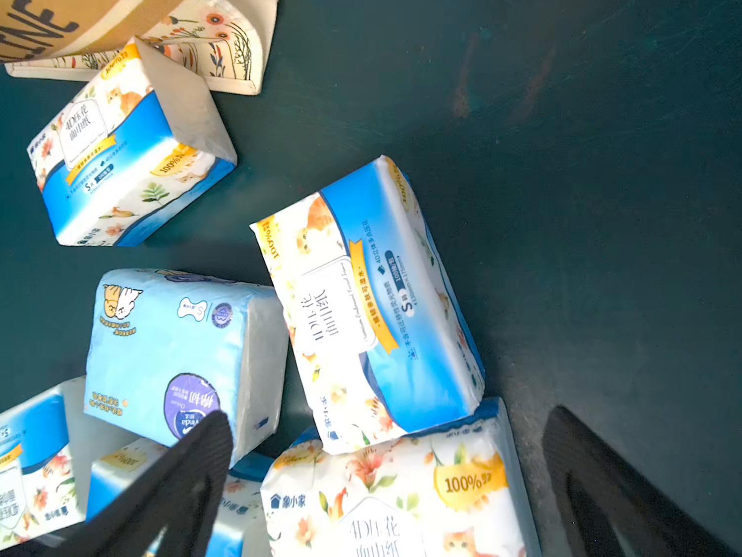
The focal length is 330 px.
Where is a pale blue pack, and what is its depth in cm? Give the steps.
Pixel: (189, 336)
Opposite edges: (89, 351), (282, 378)
Apparent span = √((282 - 89)² + (378 - 351)²) = 195 px
Physical span ≈ 14.0 cm
Depth = focal length · physical span / apparent span = 330 · 14.0 / 195 = 23.7 cm
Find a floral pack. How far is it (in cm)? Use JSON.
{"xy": [427, 493], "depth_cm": 15.5}
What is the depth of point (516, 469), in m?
0.182
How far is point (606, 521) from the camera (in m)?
0.077
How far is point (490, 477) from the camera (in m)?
0.150
